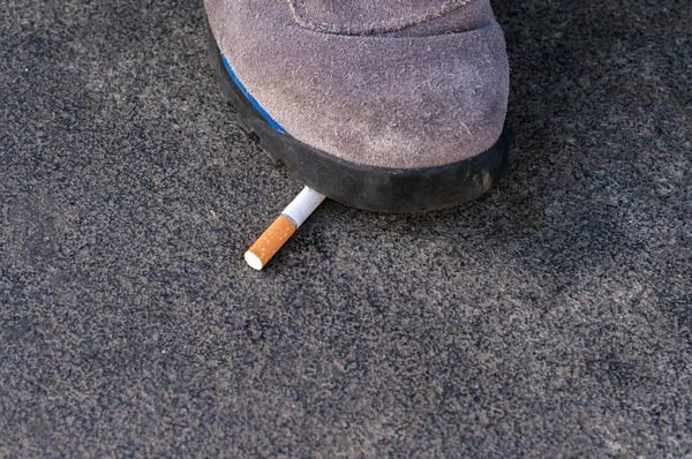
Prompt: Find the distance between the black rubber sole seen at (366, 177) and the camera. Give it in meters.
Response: Somewhere near 0.446 meters.

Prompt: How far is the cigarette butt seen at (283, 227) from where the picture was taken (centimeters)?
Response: Around 45.2 centimeters.

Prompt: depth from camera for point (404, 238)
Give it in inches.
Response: Looks like 18.3 inches.

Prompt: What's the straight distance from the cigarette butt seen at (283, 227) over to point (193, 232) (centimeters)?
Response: Approximately 3.6 centimeters.

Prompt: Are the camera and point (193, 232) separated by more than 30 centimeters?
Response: yes

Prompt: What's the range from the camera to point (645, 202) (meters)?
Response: It's roughly 0.479 meters from the lens.

